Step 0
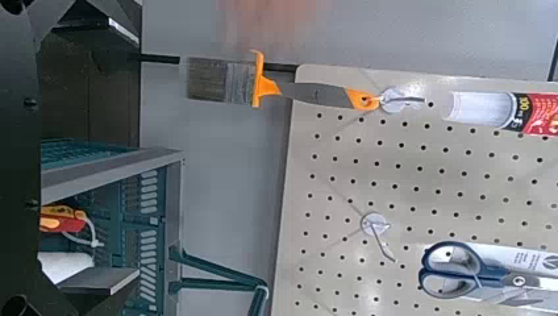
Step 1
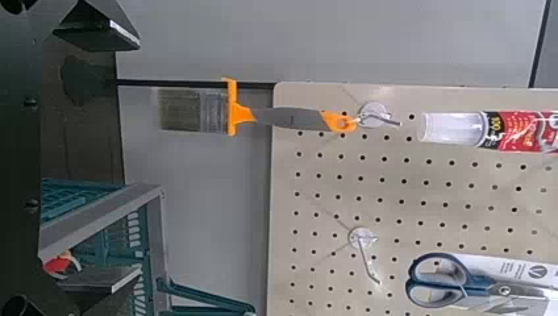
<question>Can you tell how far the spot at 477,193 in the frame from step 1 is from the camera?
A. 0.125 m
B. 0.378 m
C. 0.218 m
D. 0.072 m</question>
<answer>B</answer>
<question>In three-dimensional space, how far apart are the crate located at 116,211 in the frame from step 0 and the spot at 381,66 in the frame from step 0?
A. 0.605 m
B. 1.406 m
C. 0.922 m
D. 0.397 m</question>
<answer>D</answer>
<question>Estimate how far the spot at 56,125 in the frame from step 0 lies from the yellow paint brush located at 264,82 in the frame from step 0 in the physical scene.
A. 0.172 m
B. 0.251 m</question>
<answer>B</answer>
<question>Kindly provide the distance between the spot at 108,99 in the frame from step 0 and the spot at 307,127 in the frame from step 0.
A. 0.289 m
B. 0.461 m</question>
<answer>A</answer>
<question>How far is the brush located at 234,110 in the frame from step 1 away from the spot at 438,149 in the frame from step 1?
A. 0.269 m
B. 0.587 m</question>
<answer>A</answer>
